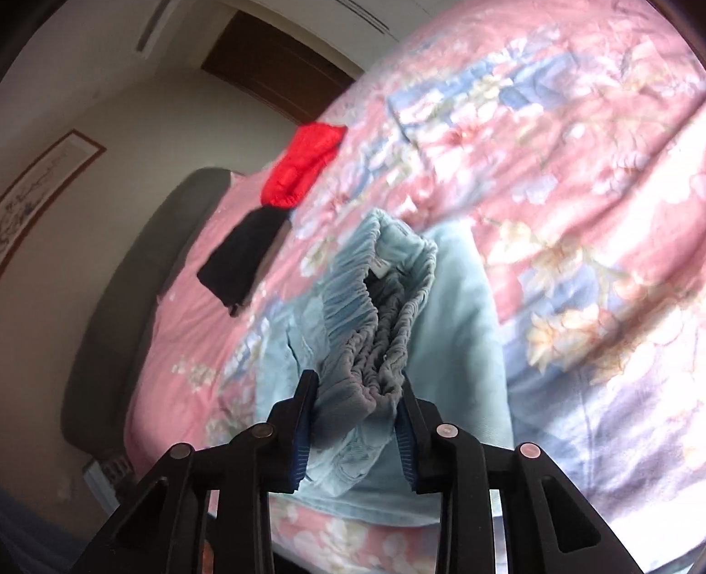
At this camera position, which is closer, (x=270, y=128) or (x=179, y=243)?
(x=179, y=243)

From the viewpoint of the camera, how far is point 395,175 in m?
0.318

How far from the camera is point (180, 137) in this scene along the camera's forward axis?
164.3cm

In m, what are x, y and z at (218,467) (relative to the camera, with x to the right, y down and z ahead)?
(-0.038, 0.050, 0.060)

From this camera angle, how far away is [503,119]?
0.680 feet

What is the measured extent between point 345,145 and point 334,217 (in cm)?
22.6

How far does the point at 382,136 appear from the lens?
0.408 meters

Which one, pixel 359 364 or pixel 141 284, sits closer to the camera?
pixel 359 364

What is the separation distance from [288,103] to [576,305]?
357.0 cm

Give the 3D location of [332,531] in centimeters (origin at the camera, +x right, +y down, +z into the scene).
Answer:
(-1.5, 16.6, 13.8)

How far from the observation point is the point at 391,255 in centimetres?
14.7

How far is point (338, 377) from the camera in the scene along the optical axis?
0.098 metres

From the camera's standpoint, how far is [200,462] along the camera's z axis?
0.198ft

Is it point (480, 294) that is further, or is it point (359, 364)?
point (480, 294)

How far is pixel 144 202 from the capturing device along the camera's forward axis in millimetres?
1262

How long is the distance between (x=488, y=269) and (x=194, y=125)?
8.310ft

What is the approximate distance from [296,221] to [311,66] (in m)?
2.975

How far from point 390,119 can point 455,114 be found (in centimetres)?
17.8

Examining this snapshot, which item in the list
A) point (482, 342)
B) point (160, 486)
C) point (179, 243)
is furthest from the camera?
point (179, 243)

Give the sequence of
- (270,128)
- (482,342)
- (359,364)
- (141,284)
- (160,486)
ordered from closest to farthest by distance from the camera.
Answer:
(160,486)
(359,364)
(482,342)
(141,284)
(270,128)

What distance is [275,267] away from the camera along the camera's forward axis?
1.683ft

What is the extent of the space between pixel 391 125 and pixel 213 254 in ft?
1.644

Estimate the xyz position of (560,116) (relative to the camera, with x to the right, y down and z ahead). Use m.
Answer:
(0.168, -0.145, 0.151)
